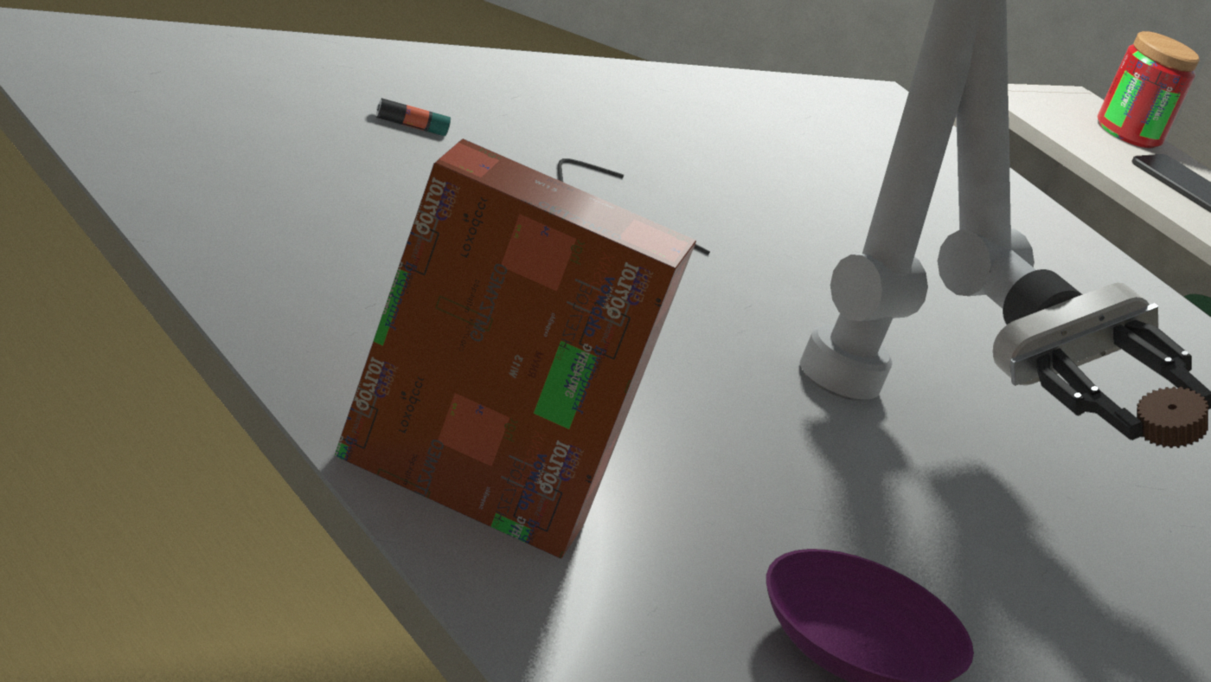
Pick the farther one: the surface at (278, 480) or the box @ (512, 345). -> The surface at (278, 480).
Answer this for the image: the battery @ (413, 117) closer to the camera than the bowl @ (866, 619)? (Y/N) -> N.
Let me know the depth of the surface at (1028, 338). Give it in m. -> Around 1.92 metres.
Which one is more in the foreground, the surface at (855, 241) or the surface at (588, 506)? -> The surface at (588, 506).
